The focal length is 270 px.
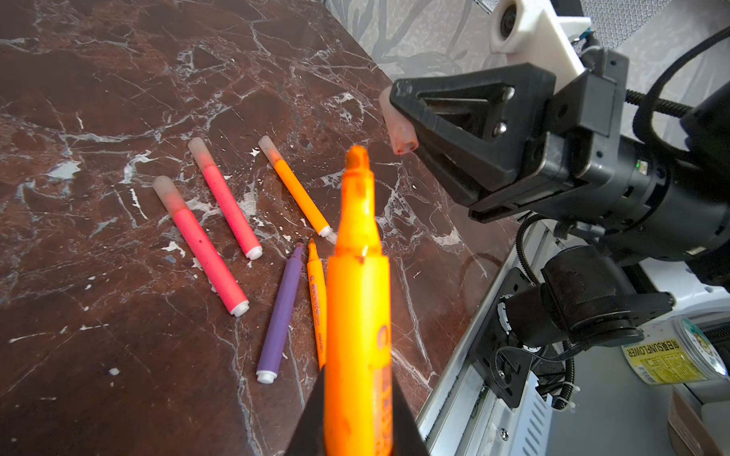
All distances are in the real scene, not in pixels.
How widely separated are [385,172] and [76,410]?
37.7 centimetres

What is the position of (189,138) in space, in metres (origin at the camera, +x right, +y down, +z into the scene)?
(-0.187, -0.089, 0.281)

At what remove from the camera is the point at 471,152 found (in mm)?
145

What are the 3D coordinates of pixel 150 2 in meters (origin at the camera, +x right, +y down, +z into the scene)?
(-0.292, -0.287, 0.358)

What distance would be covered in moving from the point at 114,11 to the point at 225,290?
366 millimetres

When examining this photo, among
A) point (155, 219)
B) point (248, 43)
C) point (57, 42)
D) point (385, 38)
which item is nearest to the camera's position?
point (155, 219)

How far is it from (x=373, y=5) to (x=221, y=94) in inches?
19.85

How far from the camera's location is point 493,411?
0.951 ft

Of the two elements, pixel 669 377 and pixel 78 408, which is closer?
pixel 78 408

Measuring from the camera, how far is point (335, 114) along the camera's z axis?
43.4 centimetres

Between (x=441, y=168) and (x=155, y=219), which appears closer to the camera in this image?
(x=441, y=168)

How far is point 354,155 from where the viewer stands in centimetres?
6.9

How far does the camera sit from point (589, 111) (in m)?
0.123

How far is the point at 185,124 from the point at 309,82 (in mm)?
221

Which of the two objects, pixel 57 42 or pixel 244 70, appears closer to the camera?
pixel 57 42

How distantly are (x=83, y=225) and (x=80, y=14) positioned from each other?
265mm

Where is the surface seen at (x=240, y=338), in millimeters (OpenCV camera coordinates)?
(-99, 82, 213)

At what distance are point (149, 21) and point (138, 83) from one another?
0.122 meters

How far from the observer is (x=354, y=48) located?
0.603 meters

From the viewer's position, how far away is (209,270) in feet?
0.713

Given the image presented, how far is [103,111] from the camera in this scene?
25.1 centimetres

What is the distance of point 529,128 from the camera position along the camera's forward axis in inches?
5.65

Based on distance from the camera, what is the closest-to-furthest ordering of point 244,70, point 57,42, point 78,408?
point 78,408, point 57,42, point 244,70
